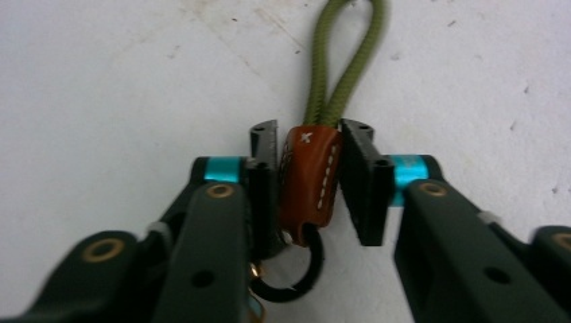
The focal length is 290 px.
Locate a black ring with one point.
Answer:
(296,276)

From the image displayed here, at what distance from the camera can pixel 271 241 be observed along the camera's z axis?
0.268 feet

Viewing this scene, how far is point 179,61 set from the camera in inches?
4.81

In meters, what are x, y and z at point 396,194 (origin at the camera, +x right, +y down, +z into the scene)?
(0.030, 0.009, 0.079)

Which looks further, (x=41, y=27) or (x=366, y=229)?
(x=41, y=27)

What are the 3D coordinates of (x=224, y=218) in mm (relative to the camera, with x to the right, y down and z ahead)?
(-13, 12, 63)

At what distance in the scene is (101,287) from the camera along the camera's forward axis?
0.160ft

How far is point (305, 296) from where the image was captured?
3.86 inches

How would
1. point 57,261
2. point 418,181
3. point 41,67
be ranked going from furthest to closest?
point 41,67 → point 57,261 → point 418,181

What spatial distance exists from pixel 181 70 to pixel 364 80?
7.6 cm

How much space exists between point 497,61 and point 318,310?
0.409 ft

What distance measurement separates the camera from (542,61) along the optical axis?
12.4 centimetres

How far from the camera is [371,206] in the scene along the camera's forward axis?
78mm

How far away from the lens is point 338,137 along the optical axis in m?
0.094

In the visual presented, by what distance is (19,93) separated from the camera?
118 mm

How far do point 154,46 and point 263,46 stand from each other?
46mm

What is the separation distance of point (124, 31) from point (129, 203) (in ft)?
0.247
